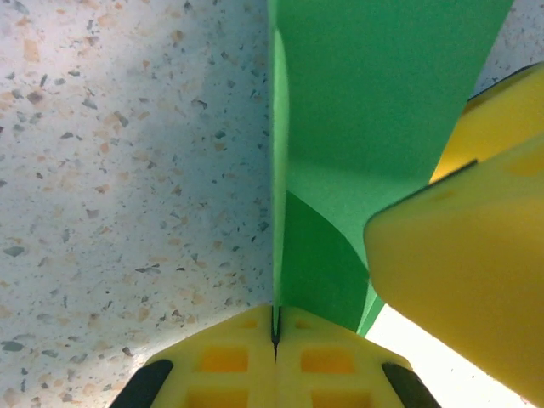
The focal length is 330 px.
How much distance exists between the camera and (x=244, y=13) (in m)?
0.098

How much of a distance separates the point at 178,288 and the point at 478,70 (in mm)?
115

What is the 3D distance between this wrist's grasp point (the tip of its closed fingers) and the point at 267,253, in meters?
0.024

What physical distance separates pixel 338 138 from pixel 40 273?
0.093 meters

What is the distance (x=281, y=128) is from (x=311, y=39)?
0.091 feet

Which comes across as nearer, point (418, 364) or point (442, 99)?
point (442, 99)

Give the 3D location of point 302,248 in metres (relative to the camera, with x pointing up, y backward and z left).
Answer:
(-0.014, -0.104, -0.009)

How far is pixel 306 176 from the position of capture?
0.333 ft

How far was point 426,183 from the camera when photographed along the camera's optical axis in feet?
0.332

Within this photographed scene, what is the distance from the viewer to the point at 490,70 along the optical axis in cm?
12.9

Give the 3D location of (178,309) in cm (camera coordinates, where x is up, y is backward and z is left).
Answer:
(-3.3, -10.3, 2.9)

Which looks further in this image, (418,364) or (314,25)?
(418,364)

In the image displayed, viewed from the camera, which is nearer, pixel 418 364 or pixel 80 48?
pixel 80 48

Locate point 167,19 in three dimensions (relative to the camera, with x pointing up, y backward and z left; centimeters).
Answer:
(5.2, -9.2, 2.9)

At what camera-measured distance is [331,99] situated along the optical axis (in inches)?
3.88

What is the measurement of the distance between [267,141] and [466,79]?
65 mm

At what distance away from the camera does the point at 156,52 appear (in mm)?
92

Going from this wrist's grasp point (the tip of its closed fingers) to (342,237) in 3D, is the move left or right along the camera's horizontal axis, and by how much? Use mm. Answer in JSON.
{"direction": "right", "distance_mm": 21}

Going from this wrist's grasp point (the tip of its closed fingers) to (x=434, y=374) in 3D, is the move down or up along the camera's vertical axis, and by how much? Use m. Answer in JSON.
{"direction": "down", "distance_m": 0.038}

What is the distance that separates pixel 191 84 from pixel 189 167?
2.4cm

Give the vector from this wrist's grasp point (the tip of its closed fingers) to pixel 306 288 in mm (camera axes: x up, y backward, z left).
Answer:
(7, -13, -10)

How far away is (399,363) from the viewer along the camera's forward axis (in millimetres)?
62

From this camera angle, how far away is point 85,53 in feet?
0.285

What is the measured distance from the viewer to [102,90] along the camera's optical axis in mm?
89

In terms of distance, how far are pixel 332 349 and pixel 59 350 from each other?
7.8 cm
